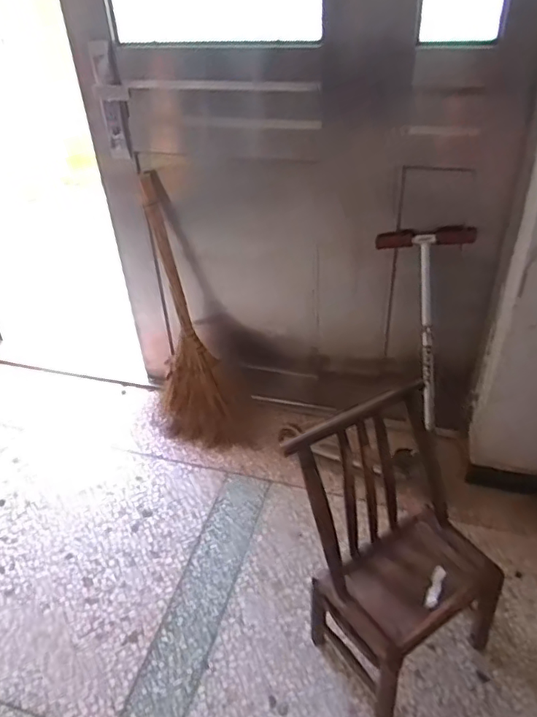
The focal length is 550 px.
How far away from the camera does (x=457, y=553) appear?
4.168 feet

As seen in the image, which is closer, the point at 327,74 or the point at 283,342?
the point at 327,74

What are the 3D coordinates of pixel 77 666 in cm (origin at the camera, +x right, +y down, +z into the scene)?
(-48.0, 77.4, 139.1)

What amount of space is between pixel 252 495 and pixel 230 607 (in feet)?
1.19

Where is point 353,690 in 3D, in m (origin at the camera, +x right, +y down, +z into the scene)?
(0.204, 0.797, 1.329)

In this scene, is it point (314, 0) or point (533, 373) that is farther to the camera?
point (533, 373)

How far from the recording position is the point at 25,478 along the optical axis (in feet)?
6.14

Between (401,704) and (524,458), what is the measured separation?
76.4 cm

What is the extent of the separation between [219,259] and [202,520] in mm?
887

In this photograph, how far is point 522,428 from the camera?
5.272ft

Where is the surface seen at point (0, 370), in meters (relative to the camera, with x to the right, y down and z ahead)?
(-1.145, 0.051, 2.360)

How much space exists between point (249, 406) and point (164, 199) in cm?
83.0

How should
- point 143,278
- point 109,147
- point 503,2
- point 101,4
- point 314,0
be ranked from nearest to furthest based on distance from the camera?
point 503,2
point 314,0
point 101,4
point 109,147
point 143,278

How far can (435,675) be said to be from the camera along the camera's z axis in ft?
4.40

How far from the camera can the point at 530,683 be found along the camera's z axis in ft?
4.33

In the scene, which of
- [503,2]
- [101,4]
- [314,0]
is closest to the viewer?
[503,2]

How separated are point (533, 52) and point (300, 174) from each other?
2.205 feet

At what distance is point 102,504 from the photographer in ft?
5.84

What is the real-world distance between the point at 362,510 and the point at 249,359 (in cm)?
98.3

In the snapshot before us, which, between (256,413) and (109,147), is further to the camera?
(256,413)

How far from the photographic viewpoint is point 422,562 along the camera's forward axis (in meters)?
1.28

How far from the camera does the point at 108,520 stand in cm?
173.2

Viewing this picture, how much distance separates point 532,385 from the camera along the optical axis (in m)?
1.54
